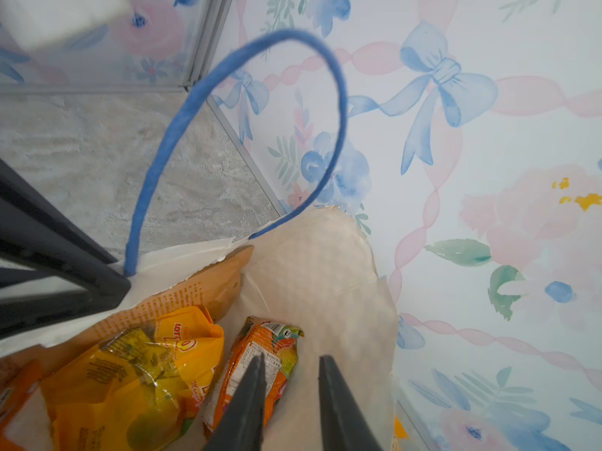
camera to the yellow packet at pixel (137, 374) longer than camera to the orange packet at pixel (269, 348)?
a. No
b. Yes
a. No

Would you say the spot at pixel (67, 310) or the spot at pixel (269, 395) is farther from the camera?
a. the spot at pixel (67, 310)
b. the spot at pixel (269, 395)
b. the spot at pixel (269, 395)

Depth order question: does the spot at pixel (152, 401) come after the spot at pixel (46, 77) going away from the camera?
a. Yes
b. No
b. No

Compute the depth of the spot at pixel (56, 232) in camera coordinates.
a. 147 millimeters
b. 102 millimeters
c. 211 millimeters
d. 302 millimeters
b. 102 millimeters

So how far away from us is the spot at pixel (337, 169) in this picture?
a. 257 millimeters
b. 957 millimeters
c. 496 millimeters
c. 496 millimeters

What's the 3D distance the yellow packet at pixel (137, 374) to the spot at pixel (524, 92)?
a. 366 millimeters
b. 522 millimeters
b. 522 millimeters

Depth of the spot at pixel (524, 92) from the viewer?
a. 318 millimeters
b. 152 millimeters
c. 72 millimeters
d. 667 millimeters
a. 318 millimeters

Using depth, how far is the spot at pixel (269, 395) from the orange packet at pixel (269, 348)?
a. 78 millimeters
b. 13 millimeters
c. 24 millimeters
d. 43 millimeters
d. 43 millimeters

